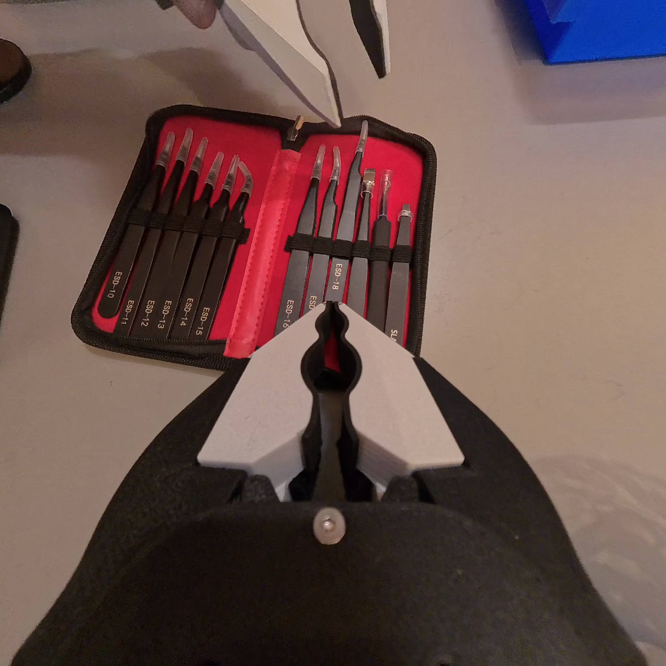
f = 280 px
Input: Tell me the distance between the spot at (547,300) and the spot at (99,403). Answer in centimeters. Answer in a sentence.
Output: My estimate is 25.3 cm.
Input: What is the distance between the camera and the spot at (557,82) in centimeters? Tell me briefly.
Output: 20.0 cm or so.
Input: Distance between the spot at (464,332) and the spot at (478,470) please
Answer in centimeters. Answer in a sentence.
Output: It's about 10.7 cm.
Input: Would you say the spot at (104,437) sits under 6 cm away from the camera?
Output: No
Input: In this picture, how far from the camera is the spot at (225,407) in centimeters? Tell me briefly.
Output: Estimated at 7.7 cm.
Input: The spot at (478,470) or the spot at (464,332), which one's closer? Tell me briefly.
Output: The spot at (478,470), it seems.
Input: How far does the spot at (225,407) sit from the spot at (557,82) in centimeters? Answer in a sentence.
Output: They're about 30.3 cm apart.
